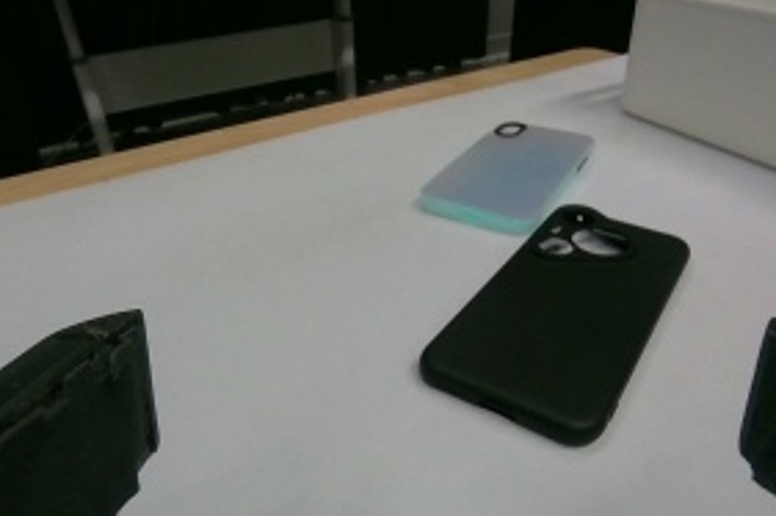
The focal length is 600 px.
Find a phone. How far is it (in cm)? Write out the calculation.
Pixel: (537, 349)
Edge pixels: (489, 279), (638, 352)
Size in the image = sqrt((638 - 489)**2 + (352 - 279)**2) = 166 px
Actual size ~ 7.4 cm
Depth = focal length * actual size / size in the image = 600 * 7.4 / 166 = 26.7 cm
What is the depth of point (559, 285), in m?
0.283
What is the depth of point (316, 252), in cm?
32.6
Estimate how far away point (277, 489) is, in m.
0.204
